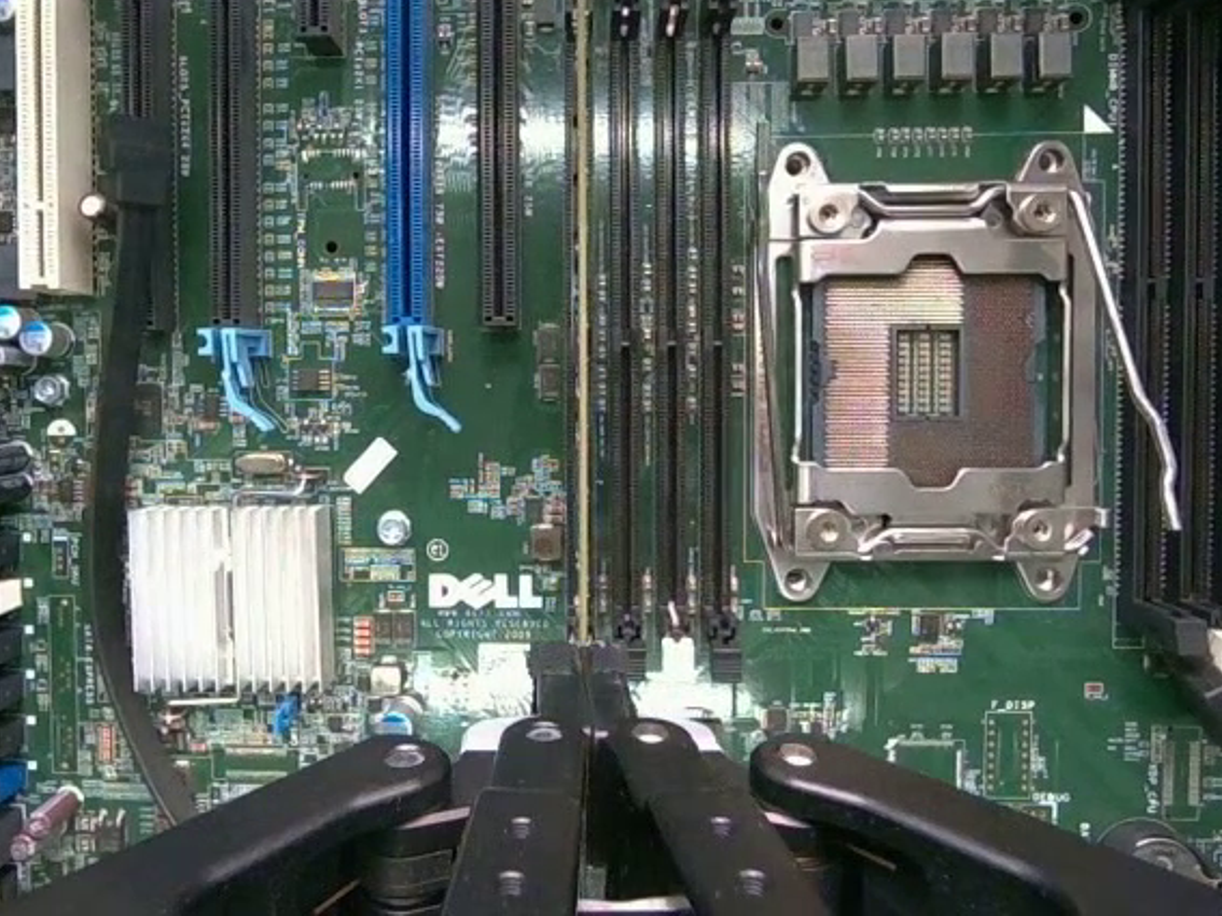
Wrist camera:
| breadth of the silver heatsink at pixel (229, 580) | 0.045 meters. |
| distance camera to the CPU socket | 0.189 meters. |
